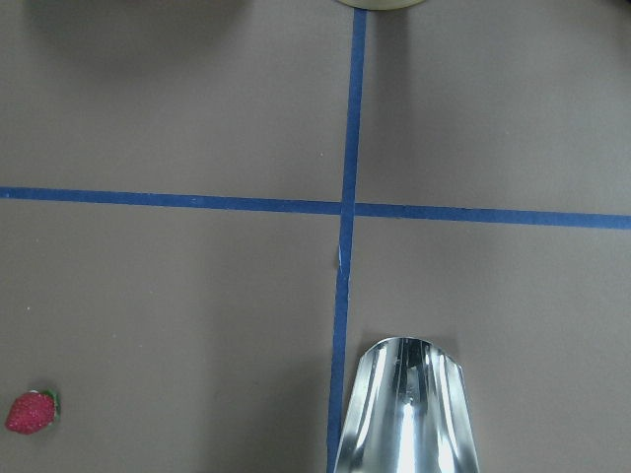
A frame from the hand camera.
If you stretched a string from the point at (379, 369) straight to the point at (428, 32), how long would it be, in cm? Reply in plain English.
The vector from the point at (379, 369) to the point at (428, 32) has a length of 26 cm.

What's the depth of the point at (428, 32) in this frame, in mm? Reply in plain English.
In camera coordinates, the point at (428, 32) has a depth of 351 mm.

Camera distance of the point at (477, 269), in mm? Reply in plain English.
The camera sees the point at (477, 269) at a depth of 337 mm.

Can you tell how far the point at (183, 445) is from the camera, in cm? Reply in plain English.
Relative to the camera, the point at (183, 445) sits at a depth of 36 cm.

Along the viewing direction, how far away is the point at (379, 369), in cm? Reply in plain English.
The camera is separated from the point at (379, 369) by 33 cm.

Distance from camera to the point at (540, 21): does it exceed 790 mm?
no

